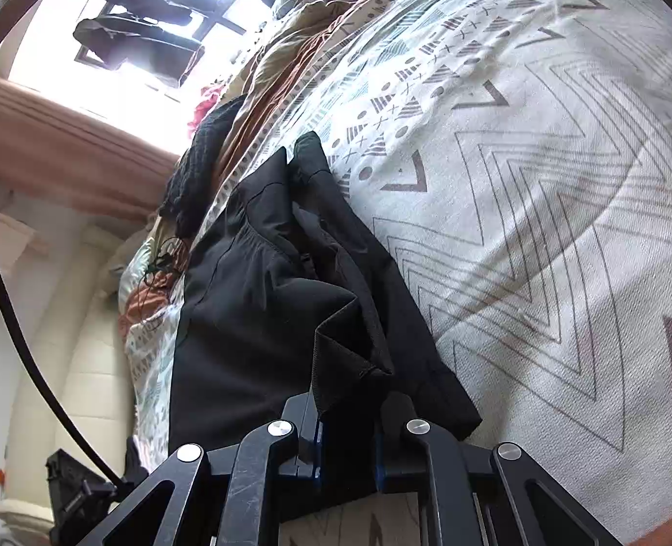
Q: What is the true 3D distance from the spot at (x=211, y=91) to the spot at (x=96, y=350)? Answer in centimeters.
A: approximately 155.3 centimeters
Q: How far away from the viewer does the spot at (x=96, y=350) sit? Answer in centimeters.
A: approximately 107.9 centimeters
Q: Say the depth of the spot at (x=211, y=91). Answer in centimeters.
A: approximately 145.4 centimeters
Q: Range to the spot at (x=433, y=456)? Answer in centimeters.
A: approximately 6.0 centimeters
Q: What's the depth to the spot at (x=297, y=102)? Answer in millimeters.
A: approximately 550 millimeters
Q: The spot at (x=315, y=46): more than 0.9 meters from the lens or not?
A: no
